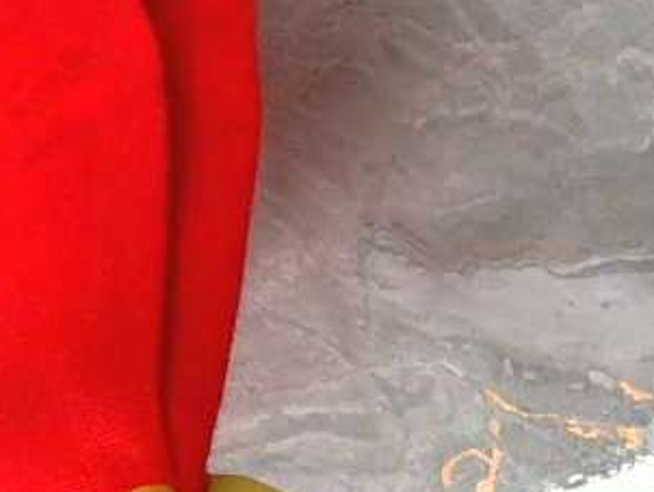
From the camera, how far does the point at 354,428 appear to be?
9.38 inches

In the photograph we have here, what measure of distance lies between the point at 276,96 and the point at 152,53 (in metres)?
0.035

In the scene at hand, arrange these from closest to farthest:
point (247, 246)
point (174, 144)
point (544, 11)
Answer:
1. point (544, 11)
2. point (174, 144)
3. point (247, 246)

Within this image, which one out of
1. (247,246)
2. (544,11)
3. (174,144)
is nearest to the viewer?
(544,11)

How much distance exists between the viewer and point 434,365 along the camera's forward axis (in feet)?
0.738

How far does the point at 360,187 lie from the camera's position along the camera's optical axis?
0.222 meters

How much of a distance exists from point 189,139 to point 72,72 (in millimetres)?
45

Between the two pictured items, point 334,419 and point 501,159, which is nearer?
point 501,159

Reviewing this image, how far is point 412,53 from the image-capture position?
209 millimetres

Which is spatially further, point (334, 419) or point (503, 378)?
point (334, 419)

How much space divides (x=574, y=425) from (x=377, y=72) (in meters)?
0.097

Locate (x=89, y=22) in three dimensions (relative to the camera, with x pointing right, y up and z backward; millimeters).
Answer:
(-66, 62, -226)

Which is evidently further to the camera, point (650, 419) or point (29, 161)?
point (29, 161)

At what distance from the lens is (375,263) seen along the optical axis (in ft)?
0.737

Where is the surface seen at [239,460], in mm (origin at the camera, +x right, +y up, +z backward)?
(-27, -64, -256)

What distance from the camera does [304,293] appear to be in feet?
0.772

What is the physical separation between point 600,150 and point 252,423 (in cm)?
12.2

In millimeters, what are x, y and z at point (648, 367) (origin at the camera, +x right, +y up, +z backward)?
(71, -27, -205)

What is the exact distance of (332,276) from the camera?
0.757 ft

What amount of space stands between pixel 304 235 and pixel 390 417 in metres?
0.053

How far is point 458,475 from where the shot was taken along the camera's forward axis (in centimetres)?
22.9

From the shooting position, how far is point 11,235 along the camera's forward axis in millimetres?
253

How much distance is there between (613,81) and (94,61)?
0.131 metres
